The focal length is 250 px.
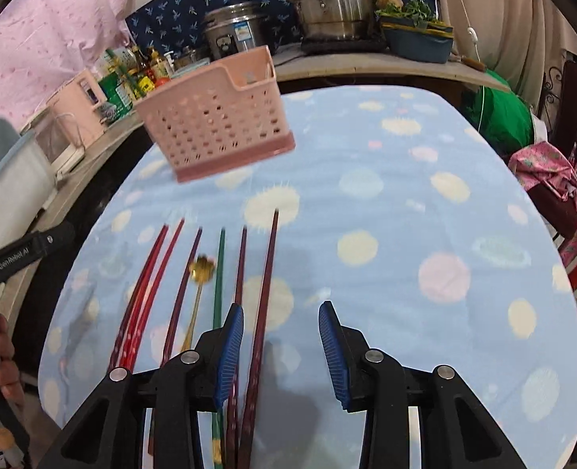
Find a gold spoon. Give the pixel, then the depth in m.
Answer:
[200, 272], 0.219 m

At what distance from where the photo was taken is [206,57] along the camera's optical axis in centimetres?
76.0

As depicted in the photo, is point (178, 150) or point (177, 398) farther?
point (178, 150)

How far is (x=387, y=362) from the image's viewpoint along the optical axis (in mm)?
69

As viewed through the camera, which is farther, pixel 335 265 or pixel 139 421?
pixel 335 265

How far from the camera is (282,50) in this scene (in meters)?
0.82

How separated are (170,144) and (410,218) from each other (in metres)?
0.31

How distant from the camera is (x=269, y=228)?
9.57 inches

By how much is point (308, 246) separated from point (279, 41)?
1.15 meters

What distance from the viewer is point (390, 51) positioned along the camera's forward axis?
1.923 feet

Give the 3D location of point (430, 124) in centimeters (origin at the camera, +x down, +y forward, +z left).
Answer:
(-17.6, 31.2, -22.2)

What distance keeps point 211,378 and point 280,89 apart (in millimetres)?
653

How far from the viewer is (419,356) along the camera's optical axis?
0.14 meters

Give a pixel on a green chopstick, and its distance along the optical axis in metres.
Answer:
(219, 284), 0.213 metres

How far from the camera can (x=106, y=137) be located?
0.53 metres

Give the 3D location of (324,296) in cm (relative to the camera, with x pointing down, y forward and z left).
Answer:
(4.8, 18.6, -2.8)

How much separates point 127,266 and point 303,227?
223mm

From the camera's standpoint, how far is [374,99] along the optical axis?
39.9cm

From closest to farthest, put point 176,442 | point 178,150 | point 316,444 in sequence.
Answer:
point 176,442
point 316,444
point 178,150
